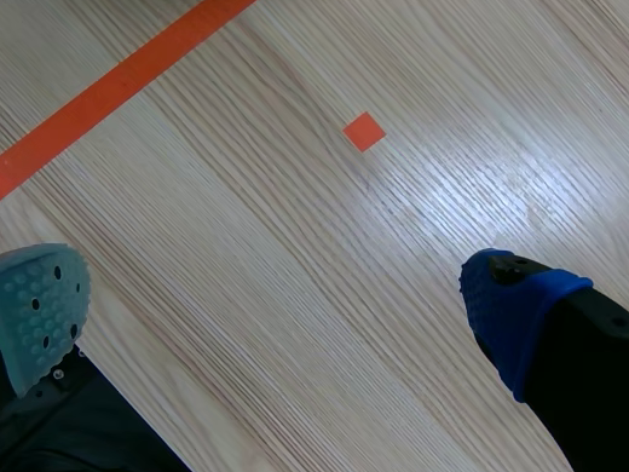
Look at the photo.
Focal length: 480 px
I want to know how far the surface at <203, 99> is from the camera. 28.8 cm
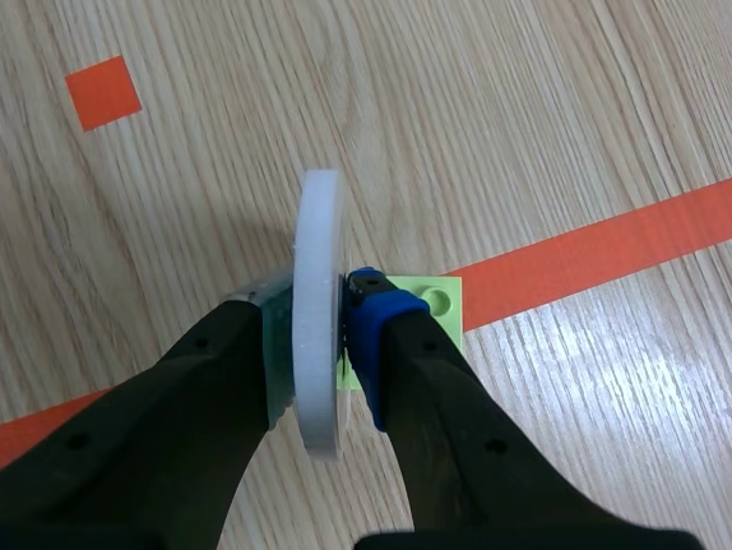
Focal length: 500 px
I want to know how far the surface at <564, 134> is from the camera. 17.7 cm
